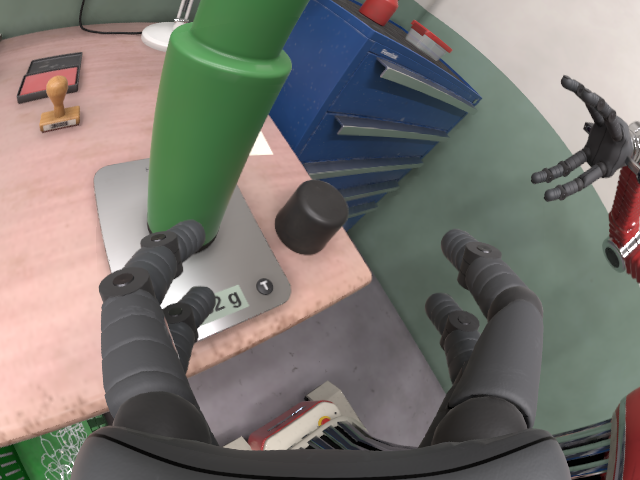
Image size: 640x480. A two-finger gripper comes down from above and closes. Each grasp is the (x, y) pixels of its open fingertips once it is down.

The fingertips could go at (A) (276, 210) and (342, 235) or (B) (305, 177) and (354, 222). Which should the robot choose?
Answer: A

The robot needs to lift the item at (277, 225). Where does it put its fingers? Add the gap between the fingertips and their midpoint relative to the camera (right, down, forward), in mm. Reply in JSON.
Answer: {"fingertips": [[282, 193], [340, 240]], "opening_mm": 90, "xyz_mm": [-10, -27, 341]}

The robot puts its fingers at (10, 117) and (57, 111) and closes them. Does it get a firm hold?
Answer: No

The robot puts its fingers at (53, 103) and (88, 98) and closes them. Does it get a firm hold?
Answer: No

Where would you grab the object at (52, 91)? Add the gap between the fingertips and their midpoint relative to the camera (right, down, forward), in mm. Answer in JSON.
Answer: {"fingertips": [[37, 102], [78, 93]], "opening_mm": 60, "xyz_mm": [-331, -180, 218]}

